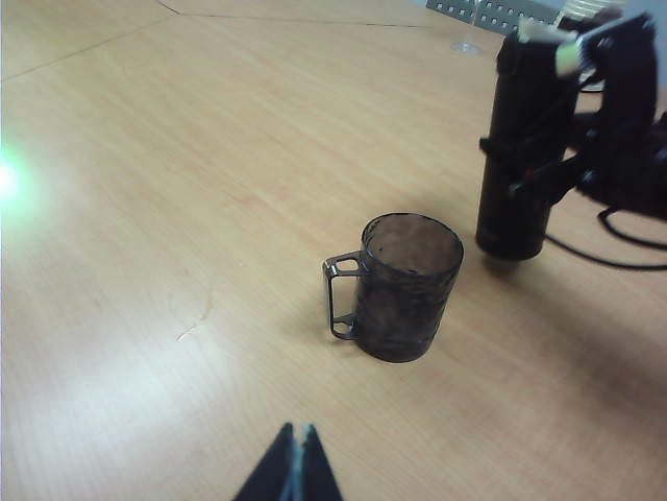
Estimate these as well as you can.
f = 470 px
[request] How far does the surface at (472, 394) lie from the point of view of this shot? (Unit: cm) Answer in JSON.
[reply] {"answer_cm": 36.7}
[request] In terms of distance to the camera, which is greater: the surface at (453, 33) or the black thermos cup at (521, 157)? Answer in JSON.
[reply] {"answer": "surface at (453, 33)"}
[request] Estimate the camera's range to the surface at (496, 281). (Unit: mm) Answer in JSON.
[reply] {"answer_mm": 473}
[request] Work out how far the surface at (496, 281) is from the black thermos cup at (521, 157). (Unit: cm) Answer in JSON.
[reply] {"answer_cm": 14.6}
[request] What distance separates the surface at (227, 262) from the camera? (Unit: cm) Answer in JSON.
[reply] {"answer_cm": 45.6}
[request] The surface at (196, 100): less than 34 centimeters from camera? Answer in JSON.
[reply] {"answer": false}
